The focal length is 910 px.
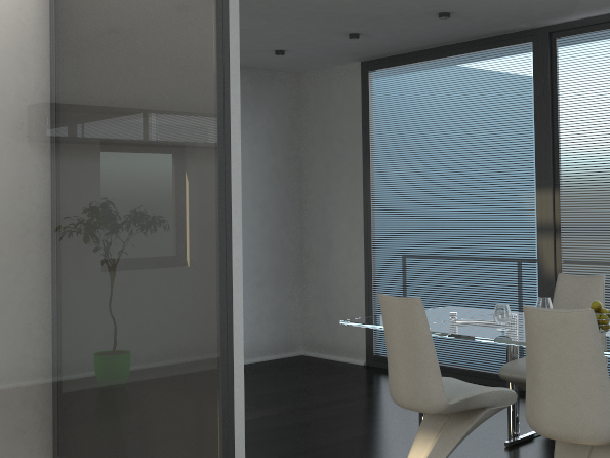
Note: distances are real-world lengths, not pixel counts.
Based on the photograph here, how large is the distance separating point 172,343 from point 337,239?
4824mm

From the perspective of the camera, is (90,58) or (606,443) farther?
(606,443)

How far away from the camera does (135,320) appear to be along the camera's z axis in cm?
353

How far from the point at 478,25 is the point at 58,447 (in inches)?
172

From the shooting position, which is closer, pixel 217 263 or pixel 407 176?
pixel 217 263

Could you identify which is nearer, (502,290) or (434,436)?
(434,436)

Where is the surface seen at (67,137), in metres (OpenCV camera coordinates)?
(-0.85, -0.33, 3.36)

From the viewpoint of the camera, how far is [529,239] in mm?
6665

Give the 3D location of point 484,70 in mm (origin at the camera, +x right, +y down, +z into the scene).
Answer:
(1400, -1237, 6969)

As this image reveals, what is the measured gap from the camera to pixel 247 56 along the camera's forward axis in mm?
7804

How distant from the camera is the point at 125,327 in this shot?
3.51m

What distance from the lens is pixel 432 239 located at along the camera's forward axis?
7.47 metres

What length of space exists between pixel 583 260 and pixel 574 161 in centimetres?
71

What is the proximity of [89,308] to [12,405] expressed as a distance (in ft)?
1.36

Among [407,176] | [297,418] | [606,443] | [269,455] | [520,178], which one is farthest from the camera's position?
[407,176]

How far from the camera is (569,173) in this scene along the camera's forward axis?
6.37m

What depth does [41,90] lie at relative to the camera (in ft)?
10.8

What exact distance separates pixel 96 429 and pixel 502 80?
4.48m

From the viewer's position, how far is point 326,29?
6.60 m

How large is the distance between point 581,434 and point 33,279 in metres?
2.22

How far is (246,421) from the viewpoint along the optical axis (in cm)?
611

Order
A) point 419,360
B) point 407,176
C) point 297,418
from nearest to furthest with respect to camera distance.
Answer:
point 419,360, point 297,418, point 407,176

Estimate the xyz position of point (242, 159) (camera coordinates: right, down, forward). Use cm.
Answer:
(-57, -63, 837)
